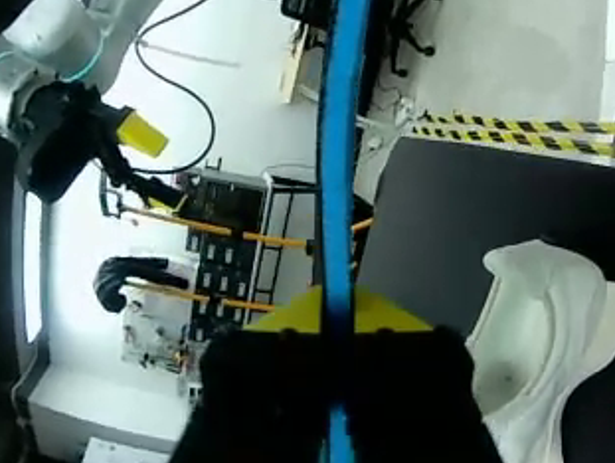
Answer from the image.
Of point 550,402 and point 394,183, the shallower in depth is point 550,402.
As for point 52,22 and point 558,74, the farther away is point 558,74.
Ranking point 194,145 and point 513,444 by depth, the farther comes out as point 194,145.
